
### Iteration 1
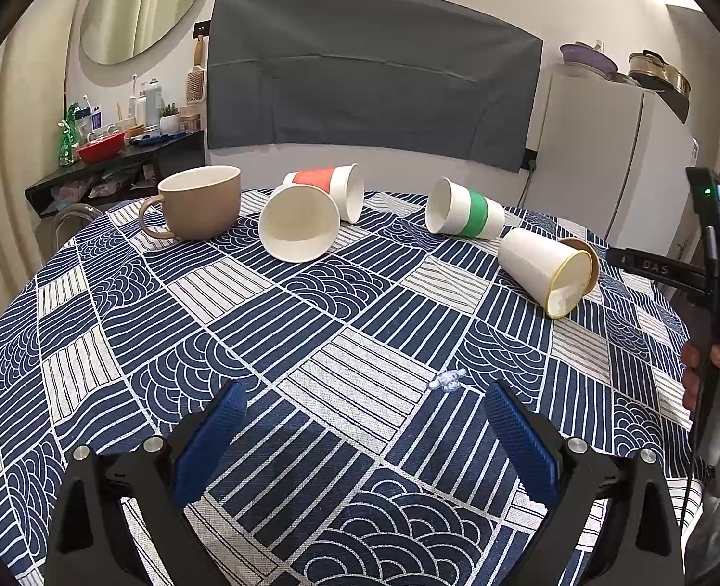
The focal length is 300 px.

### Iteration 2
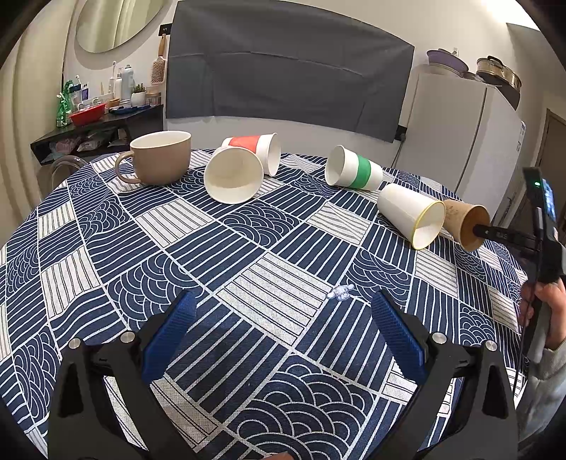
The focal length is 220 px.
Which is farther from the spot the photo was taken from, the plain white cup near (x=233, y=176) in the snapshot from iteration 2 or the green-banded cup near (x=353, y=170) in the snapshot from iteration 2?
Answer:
The green-banded cup
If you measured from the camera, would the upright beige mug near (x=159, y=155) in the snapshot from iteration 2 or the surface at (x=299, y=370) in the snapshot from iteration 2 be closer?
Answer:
The surface at (x=299, y=370) in the snapshot from iteration 2
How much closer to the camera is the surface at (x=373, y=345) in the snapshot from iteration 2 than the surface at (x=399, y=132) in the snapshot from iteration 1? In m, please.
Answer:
0.736m
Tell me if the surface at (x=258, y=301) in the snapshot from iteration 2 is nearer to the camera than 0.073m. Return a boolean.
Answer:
False
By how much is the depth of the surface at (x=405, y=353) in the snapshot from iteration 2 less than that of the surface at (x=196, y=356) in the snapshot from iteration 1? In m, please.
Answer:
0.106m
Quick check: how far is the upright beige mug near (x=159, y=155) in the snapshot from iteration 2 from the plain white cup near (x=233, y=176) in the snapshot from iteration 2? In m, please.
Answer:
About 0.110m
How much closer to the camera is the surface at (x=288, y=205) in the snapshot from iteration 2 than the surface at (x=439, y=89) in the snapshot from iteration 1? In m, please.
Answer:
0.498m
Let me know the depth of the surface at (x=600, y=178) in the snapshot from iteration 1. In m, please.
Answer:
About 0.661m
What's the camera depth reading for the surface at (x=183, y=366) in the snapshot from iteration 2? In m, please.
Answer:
About 0.113m
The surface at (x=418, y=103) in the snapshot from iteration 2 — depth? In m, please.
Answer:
About 0.851m
